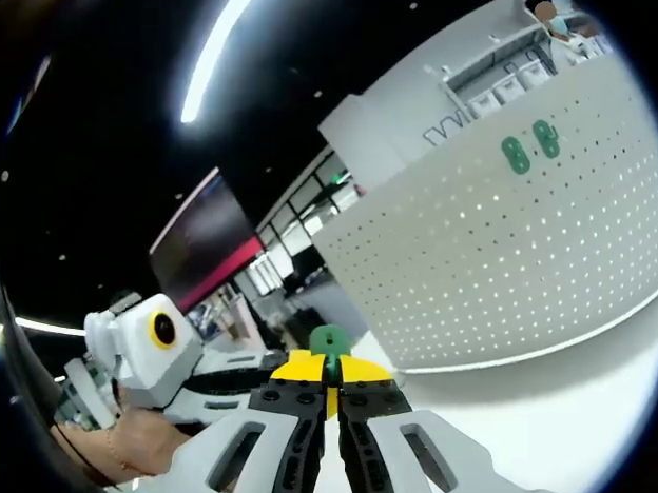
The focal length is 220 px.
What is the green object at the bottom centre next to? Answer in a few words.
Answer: The yellow gripper tips.
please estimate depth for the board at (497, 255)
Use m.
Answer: 0.23 m
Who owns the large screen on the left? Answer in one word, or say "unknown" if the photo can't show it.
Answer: Unknown
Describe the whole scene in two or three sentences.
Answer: A gripper with yellow and black parts points into a bright indoor space, with a green object at its tips. A white panel full of small holes stands over a white surface, and a dark ceiling with strip lights is overhead. A screen, some windows and a person's hand at the left can also be seen.
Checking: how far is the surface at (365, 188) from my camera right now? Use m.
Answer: 2.92 m
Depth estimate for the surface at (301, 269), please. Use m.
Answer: 3.01 m
